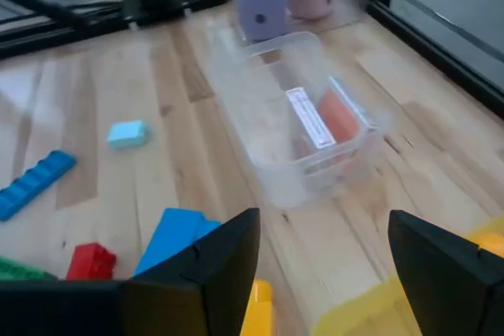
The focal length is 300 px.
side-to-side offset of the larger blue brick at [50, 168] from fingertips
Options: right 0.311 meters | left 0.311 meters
left 0.311 meters
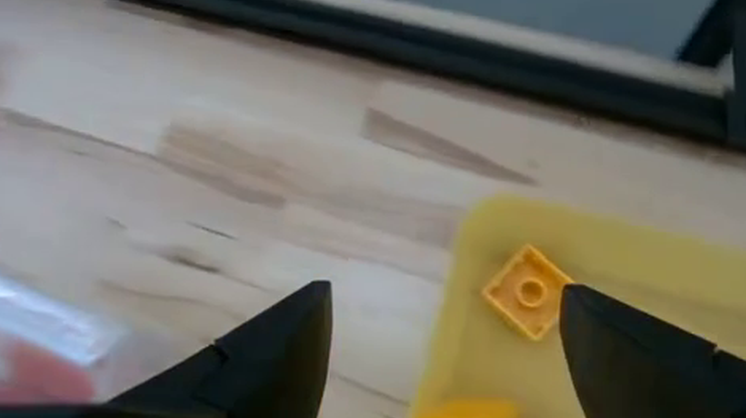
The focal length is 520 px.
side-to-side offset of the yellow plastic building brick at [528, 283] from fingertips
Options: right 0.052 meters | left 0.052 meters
right 0.052 meters
